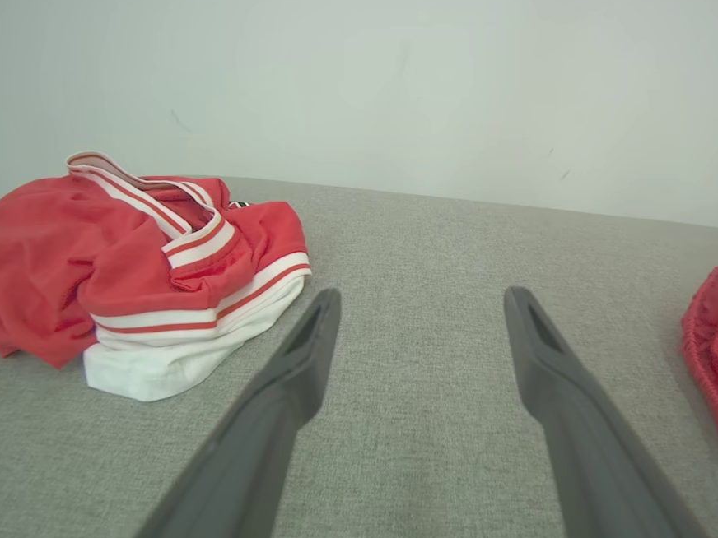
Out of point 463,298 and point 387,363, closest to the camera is point 387,363.
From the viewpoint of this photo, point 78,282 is 9.0 inches away.
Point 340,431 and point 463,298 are 5.1 inches apart.
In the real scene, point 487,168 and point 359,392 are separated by 19.7 inches, point to point.
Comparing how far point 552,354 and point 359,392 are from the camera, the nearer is point 552,354.
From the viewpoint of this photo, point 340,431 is 7.7 inches away.
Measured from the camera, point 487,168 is 24.1 inches away.
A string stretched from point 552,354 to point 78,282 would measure 9.5 inches.
